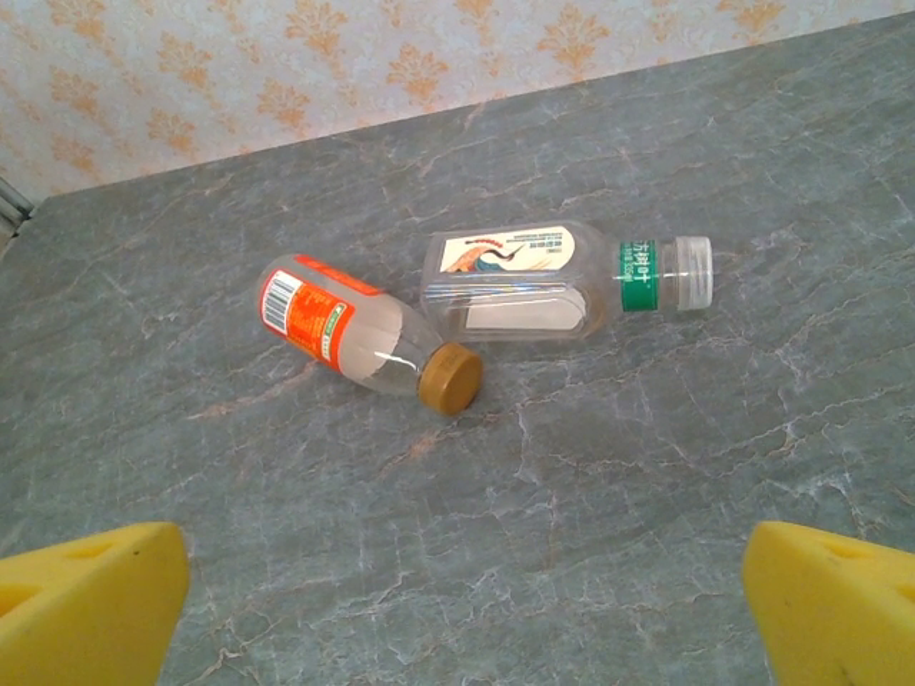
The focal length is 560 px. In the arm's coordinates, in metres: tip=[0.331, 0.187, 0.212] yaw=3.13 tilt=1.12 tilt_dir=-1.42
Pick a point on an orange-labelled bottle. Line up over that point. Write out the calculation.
Orange-labelled bottle: at (350, 339)
Spot straight below the gripper: (603, 672)
Error right in the picture ~ -0.114 m
Error up in the picture ~ 0.167 m
Picture right, in the arm's axes = (cos(yaw), sin(yaw)) = (cos(3.13), sin(3.13)) = (-1.000, 0.012)
Picture up, in the arm's axes = (-sin(yaw), cos(yaw)) = (-0.012, -1.000)
Move = error right * picture right + error up * picture up = -0.114 * (-1.000, 0.012) + 0.167 * (-0.012, -1.000) = (0.112, -0.168) m
Goal = tip + move = (0.331, 0.187) + (0.112, -0.168) = (0.443, 0.019) m
Distance to move = sqrt(0.112**2 + (-0.168)**2) = 0.202 m
Lined up already (within 0.02 m)? 0.202 >= 0.02, so no
